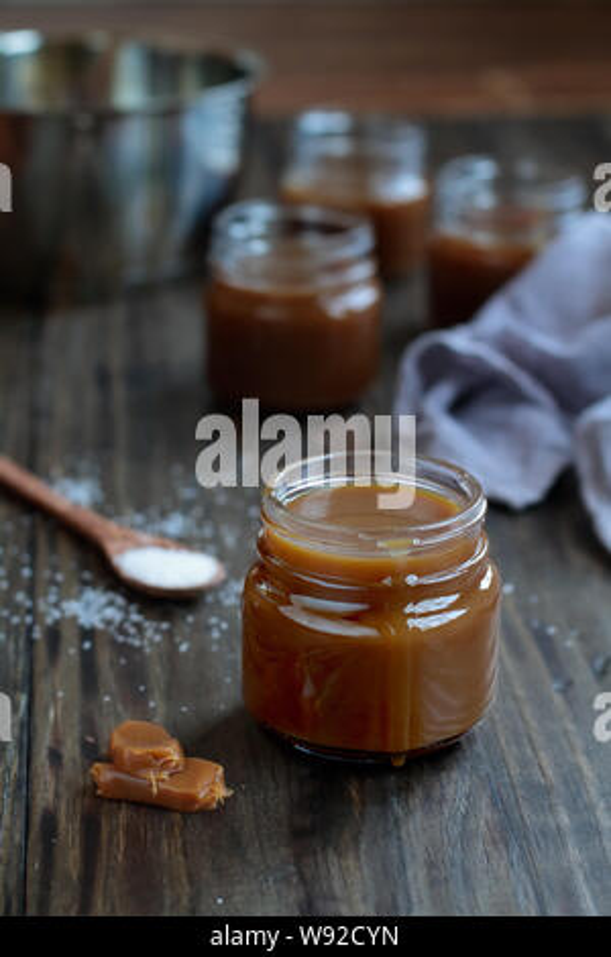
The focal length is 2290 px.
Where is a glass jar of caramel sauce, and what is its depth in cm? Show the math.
Location: (369, 611)
Endpoints: (357, 758), (385, 477)
Span in pixels = sqrt((385 - 357)^2 + (758 - 477)^2) = 282 px
Physical span ≈ 7.3 cm
Depth = focal length * physical span / span in pixels = 2290 * 7.3 / 282 = 59.3 cm
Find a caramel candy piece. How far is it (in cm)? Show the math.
Location: (170, 789)
Endpoints: (96, 784), (231, 793)
Span in pixels = sqrt((231 - 96)^2 + (793 - 784)^2) = 135 px
Physical span ≈ 3.4 cm
Depth = focal length * physical span / span in pixels = 2290 * 3.4 / 135 = 57.7 cm
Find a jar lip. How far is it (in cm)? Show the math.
Location: (371, 534)
Endpoints: (261, 503), (485, 505)
Span in pixels = sqrt((485 - 261)^2 + (505 - 503)^2) = 224 px
Physical span ≈ 5.9 cm
Depth = focal length * physical span / span in pixels = 2290 * 5.9 / 224 = 60.3 cm
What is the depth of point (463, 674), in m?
0.593
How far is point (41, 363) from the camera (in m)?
0.878
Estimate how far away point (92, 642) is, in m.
0.659
